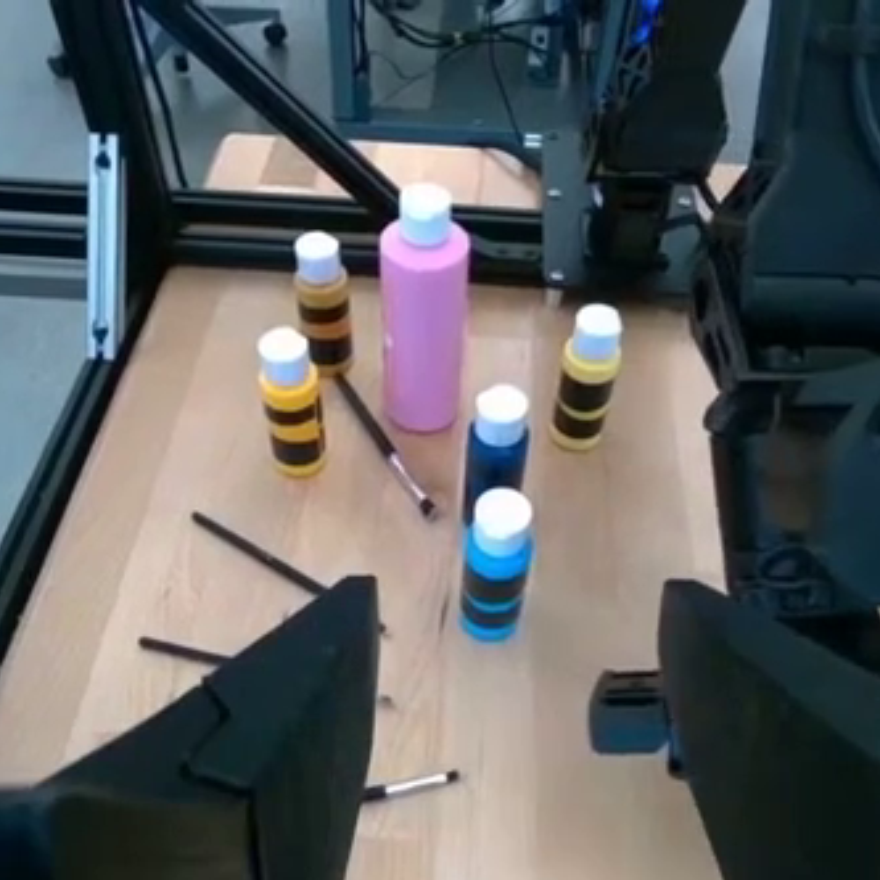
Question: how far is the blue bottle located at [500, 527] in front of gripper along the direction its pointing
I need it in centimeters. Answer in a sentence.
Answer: Measured along the approach axis, the fingertips are short of the blue bottle located at [500, 527] by 27.1 cm.

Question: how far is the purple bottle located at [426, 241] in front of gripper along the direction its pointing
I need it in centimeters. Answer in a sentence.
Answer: Measured along the approach axis, the fingertips are short of the purple bottle located at [426, 241] by 37.8 cm.

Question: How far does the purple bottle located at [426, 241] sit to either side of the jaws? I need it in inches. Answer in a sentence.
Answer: The TCP must translate sideways to align with the purple bottle located at [426, 241], by 0.9 in to the left.

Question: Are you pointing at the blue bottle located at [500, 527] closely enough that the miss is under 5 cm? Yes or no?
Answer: No

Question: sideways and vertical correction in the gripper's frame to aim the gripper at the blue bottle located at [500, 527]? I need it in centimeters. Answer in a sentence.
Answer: To center the blue bottle located at [500, 527] on the tool axis, the gripper moves 1.3 cm to the right and 11.1 cm down.

